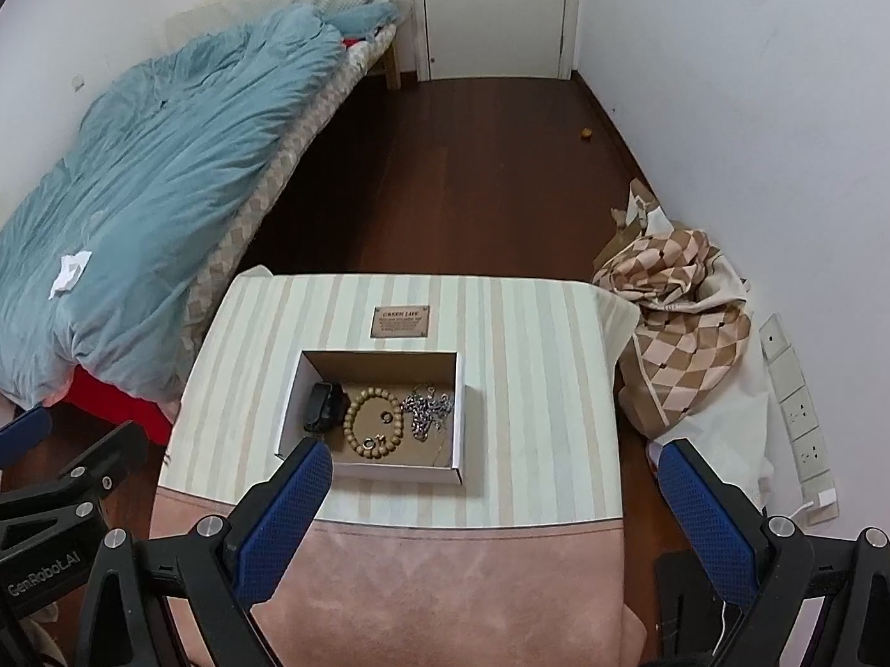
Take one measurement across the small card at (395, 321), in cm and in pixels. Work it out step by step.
Real size ≈ 7.4 cm
Opposite edges: (372, 322), (428, 321)
Size in pixels = √((428 - 372)² + (322 - 321)²) = 56 px
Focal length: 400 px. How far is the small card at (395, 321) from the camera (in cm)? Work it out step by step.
Distance from the camera = focal length × real size / size in pixels = 400 × 7.4 / 56 = 52.9 cm
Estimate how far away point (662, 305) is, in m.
0.810
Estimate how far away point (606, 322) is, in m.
0.563
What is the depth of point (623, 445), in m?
0.842
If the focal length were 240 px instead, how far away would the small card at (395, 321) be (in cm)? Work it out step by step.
Distance from the camera = focal length × real size / size in pixels = 240 × 7.4 / 56 = 31.7 cm
